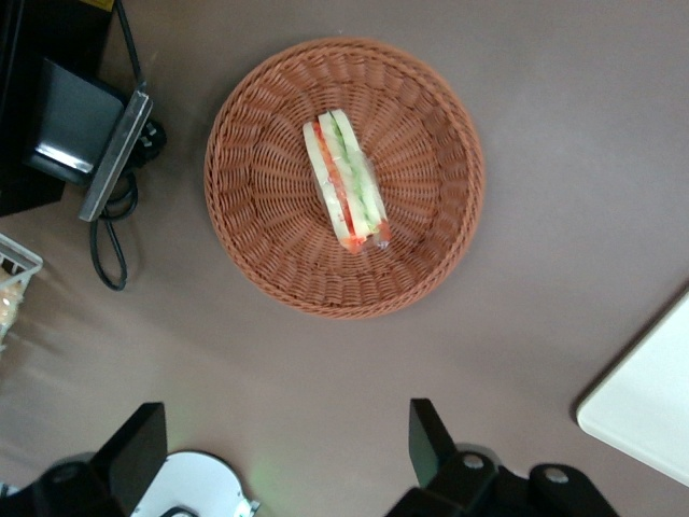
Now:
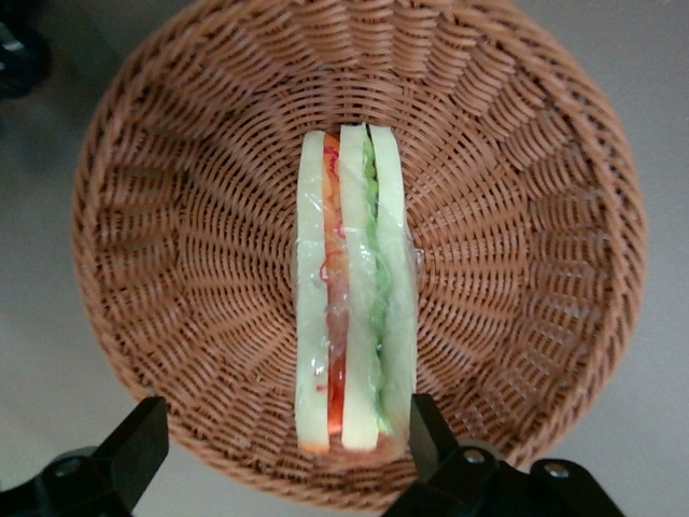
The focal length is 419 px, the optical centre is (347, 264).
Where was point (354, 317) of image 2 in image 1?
[347, 190]
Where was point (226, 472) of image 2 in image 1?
[318, 312]
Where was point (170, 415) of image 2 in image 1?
[280, 290]
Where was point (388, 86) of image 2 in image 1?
[334, 89]
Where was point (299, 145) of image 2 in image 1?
[302, 132]
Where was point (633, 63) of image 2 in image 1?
[449, 36]
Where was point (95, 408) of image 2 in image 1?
[234, 320]
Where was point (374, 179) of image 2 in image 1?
[340, 134]
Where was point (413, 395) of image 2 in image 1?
on the gripper
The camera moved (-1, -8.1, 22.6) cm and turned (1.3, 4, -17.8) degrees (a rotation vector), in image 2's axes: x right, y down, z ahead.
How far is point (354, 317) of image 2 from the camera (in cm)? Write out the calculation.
Match in image 1: (347, 190)
Lens distortion: small
Without the rotation = (347, 190) rotated by (-1.3, -4, 17.8) degrees = (339, 199)
Shift in y = 199 - 317 = -118 px
Pixels from centre = 199 - 264 = -65 px
Depth = (focal length · move down - pixels from centre · move ahead) / shift = (419 · (-8.1) - (-65) · 22.6) / (-118) = (-3393.9 - (-1469)) / (-118) = -1924.9 / (-118) = 16.3 cm
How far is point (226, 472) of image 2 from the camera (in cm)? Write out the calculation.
Match in image 1: (318, 312)
Lens distortion: small
Without the rotation = (318, 312) rotated by (-1.3, -4, 17.8) degrees = (274, 306)
Shift in y = 306 - 472 = -166 px
Pixels from centre = 306 - 264 = 42 px
Depth = (focal length · move down - pixels from centre · move ahead) / shift = (419 · (-8.1) - 42 · 22.6) / (-166) = (-3393.9 - 949.2) / (-166) = -4343.1 / (-166) = 26.2 cm
